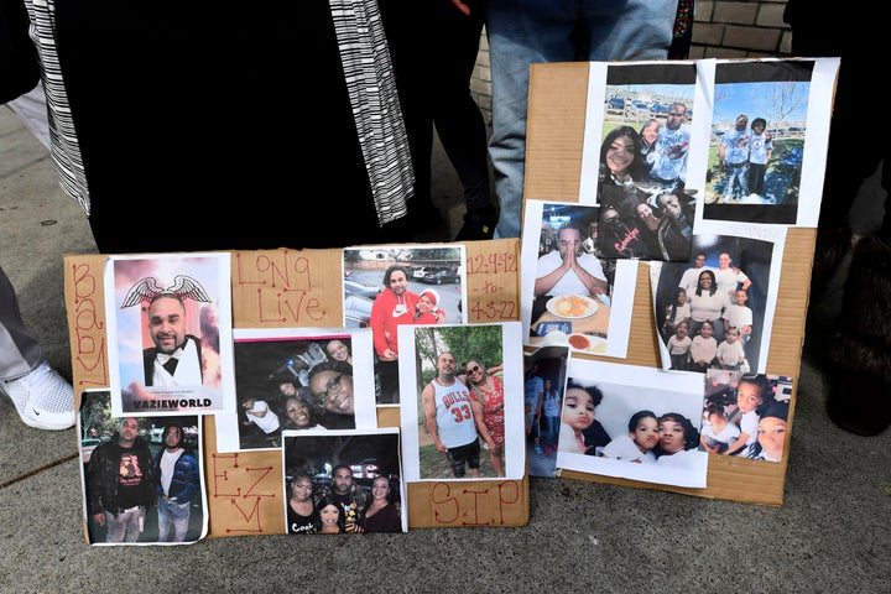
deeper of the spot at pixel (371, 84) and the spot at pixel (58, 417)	spot at pixel (58, 417)
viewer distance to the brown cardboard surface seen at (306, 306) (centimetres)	133
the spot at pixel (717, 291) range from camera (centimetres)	133
